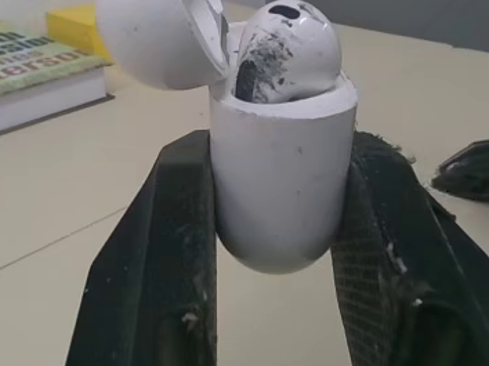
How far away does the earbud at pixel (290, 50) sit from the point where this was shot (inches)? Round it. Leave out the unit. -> 3
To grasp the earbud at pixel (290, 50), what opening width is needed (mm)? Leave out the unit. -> 14
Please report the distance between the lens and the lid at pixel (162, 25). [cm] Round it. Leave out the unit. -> 6
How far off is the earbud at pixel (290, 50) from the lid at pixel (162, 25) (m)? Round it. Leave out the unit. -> 0.02
